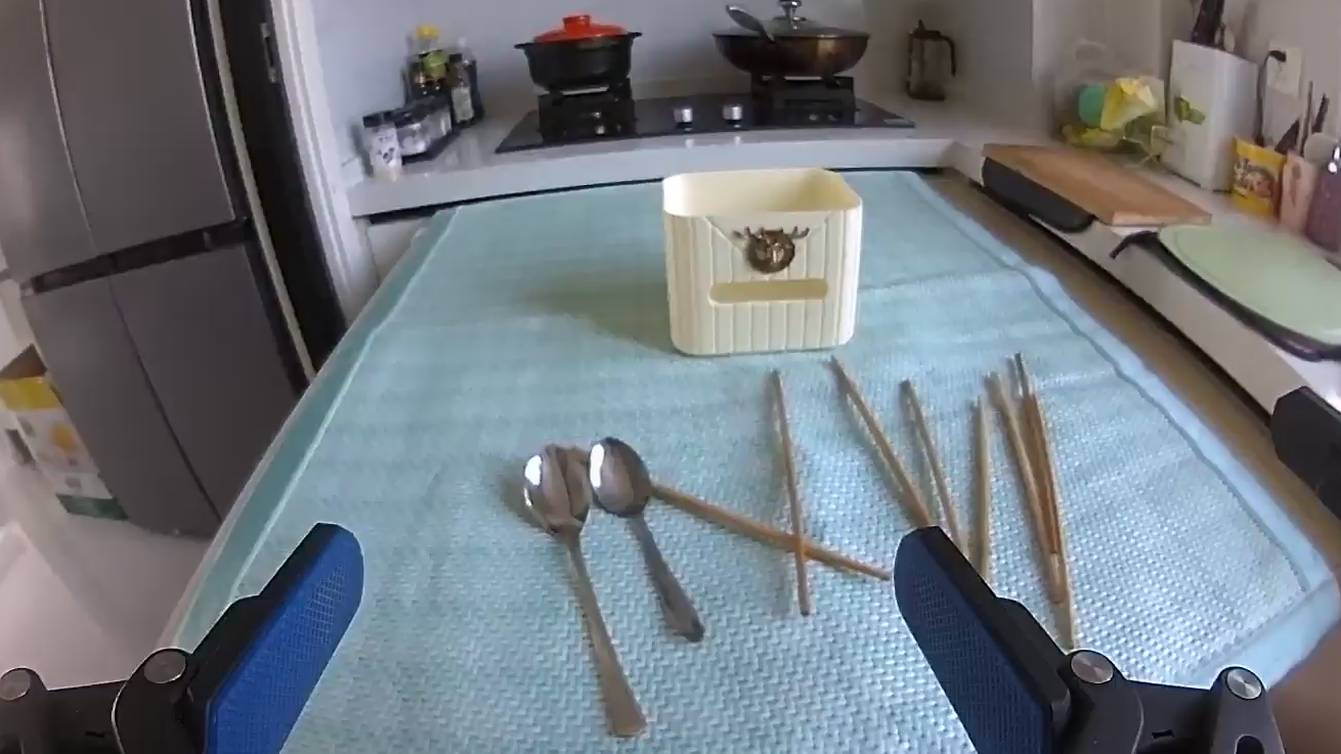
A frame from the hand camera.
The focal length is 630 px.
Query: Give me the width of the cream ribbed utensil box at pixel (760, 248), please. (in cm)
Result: 15.9 centimeters
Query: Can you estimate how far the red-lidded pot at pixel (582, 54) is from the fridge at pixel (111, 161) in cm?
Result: 95.2 centimeters
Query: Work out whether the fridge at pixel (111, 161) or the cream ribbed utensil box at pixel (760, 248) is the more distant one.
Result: the fridge
